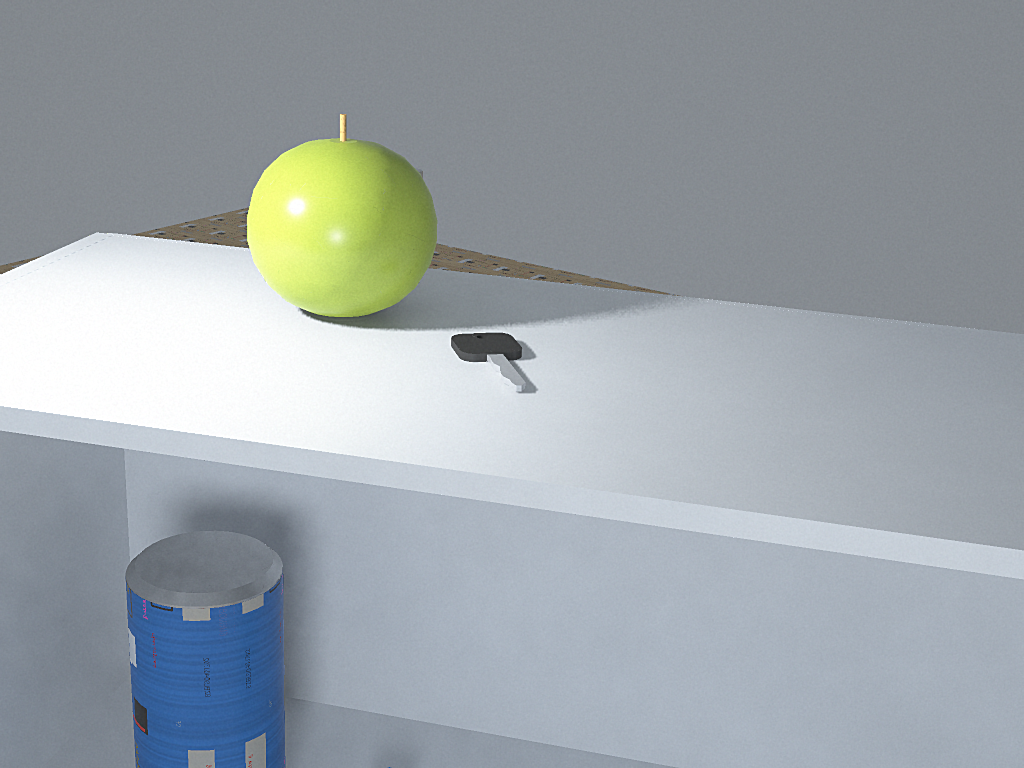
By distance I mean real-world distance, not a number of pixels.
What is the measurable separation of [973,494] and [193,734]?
0.342 m

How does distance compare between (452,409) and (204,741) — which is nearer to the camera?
(452,409)

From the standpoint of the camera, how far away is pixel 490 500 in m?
0.426

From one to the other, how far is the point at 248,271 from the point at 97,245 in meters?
0.081

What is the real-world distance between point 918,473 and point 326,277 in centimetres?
22.6

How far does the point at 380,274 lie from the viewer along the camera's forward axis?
53.4cm

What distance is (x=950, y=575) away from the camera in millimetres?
621

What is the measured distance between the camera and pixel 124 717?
70.5 centimetres

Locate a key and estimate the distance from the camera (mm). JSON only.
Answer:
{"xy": [492, 353], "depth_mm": 520}

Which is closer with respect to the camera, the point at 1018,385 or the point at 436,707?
the point at 1018,385

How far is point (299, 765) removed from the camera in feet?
2.211

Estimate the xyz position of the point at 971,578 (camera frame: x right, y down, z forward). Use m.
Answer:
(0.201, 0.085, 0.619)

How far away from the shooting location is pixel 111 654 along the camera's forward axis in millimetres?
718

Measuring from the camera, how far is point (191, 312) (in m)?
0.560

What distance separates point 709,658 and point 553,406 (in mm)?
233

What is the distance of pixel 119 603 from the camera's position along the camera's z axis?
719 millimetres

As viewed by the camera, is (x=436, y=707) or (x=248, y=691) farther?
(x=436, y=707)

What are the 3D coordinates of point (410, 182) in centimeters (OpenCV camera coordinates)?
(-3.9, -7.7, 54.1)
